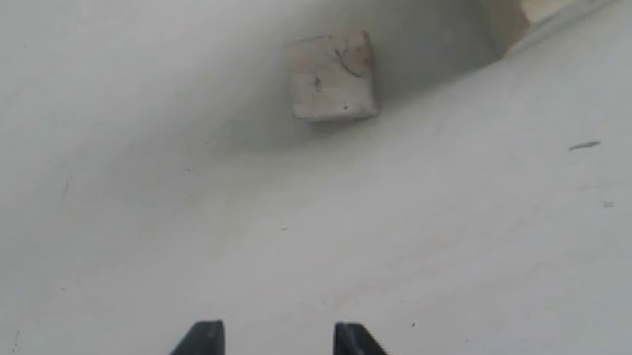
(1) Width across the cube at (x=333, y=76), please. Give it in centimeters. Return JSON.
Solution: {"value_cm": 4.2}
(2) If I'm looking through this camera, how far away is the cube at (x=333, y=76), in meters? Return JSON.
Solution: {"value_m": 0.267}
